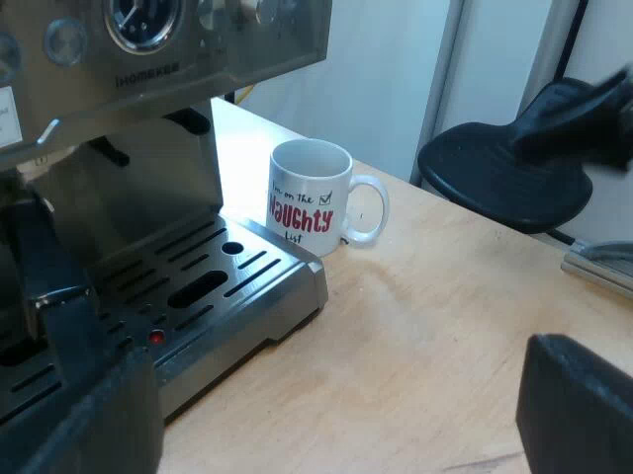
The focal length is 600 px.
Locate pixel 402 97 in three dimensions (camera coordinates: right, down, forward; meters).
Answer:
(0.178, -0.357, 1.382)

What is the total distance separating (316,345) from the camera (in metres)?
0.509

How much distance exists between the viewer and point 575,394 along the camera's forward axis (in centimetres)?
9.7

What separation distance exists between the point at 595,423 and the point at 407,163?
1.400 metres

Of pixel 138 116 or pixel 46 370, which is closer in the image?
pixel 138 116

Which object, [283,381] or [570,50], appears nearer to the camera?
[283,381]

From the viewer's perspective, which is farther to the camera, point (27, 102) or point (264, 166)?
point (264, 166)

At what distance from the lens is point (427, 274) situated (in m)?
0.607

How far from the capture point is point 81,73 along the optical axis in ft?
0.878

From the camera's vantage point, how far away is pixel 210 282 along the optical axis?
47.7cm

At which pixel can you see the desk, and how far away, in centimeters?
(435,326), 54.6 centimeters

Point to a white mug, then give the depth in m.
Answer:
[309, 197], 0.557 m

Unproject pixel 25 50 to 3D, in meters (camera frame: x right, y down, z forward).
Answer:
(-0.120, -0.081, 0.242)

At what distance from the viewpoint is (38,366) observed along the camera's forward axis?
0.386m

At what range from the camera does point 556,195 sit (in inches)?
43.53

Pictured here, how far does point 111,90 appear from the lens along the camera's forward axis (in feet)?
0.933

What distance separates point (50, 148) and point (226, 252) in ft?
0.839

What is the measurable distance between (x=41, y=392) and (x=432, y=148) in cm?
98.3

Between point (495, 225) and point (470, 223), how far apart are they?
1.17 inches

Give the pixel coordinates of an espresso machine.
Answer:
(148, 69)
